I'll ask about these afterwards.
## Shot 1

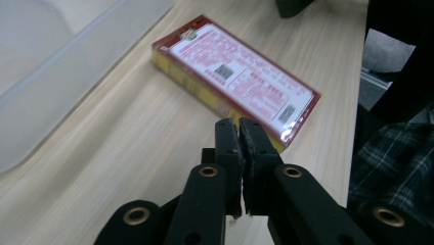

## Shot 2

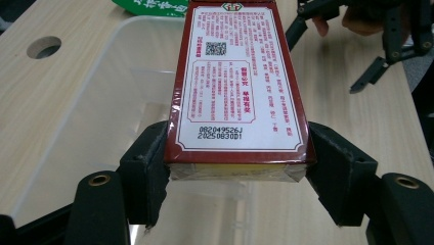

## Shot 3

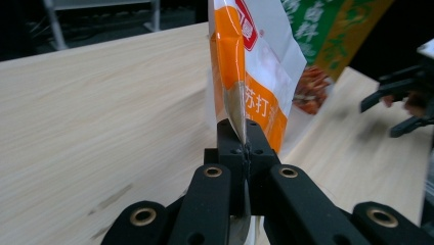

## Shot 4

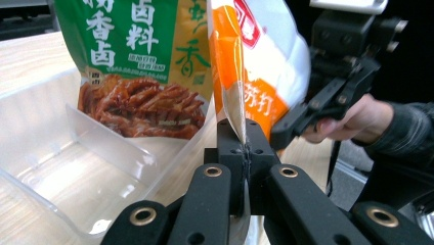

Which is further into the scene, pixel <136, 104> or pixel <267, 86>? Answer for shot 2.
pixel <136, 104>
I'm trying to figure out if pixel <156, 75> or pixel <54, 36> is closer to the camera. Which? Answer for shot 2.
pixel <156, 75>
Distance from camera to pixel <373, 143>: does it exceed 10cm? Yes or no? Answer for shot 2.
yes
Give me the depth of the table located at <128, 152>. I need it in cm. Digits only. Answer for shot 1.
14.3
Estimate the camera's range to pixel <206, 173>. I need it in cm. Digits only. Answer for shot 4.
7.0
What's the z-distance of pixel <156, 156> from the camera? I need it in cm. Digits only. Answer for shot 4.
29.7
